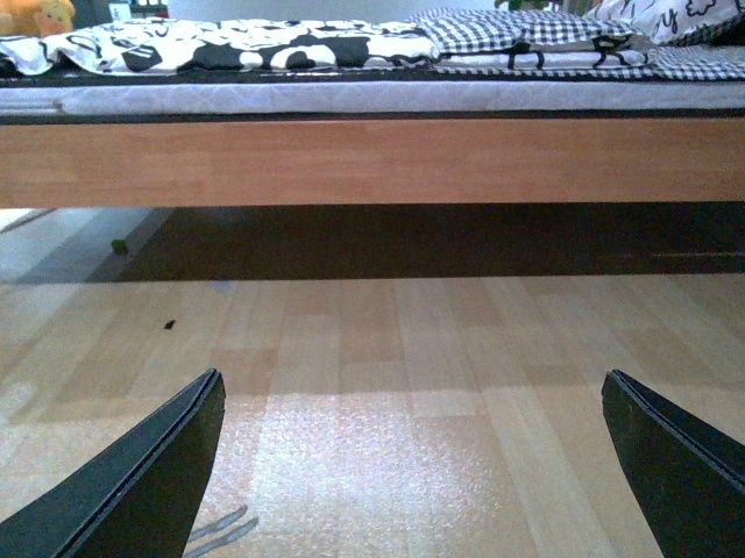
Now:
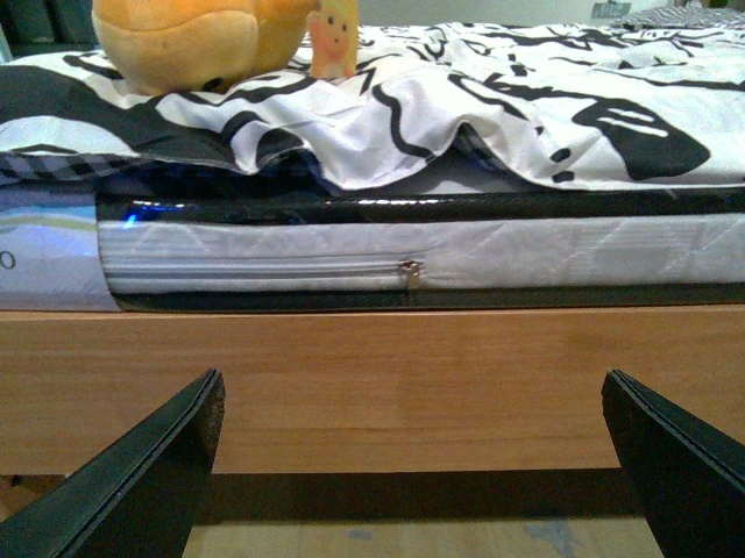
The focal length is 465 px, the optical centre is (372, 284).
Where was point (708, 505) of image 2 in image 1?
on the gripper
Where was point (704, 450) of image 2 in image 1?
on the gripper
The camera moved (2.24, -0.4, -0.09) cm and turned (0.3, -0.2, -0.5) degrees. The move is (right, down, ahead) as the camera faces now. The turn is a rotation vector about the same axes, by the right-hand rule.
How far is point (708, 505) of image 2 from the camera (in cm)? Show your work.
Match in image 1: it moves with the camera, so can't triangulate
Depth by eye: about 7.2 cm
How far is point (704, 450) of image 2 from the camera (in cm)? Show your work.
Match in image 1: it moves with the camera, so can't triangulate
Depth by eye: about 7.4 cm
